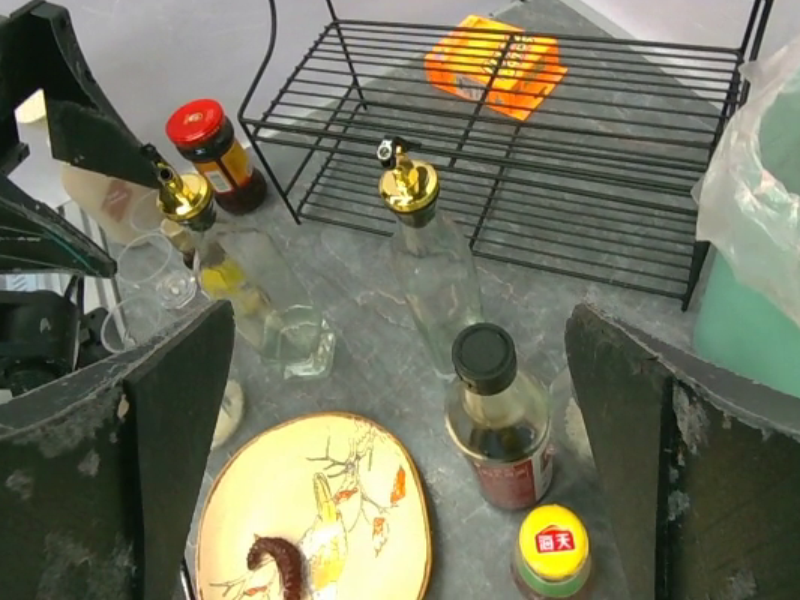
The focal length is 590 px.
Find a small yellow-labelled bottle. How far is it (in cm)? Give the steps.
Location: (553, 554)
Edge pixels: (514, 553), (590, 553)
Size in pixels = 590 - 514 = 76 px
True size: about 3.8 cm
Distance = focal length * true size / size in pixels = 590 * 3.8 / 76 = 29.5 cm
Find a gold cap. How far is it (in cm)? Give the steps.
Location: (410, 182)
Edge pixels: (379, 177), (436, 174)
Size in pixels = sqrt((436 - 379)^2 + (177 - 174)^2) = 57 px
True size: about 3.3 cm
Distance = focal length * true size / size in pixels = 590 * 3.3 / 57 = 34.2 cm
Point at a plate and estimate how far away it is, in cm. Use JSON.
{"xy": [326, 482], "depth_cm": 50.6}
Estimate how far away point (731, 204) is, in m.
0.31
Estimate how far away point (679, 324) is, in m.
0.53
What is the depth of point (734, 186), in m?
0.31
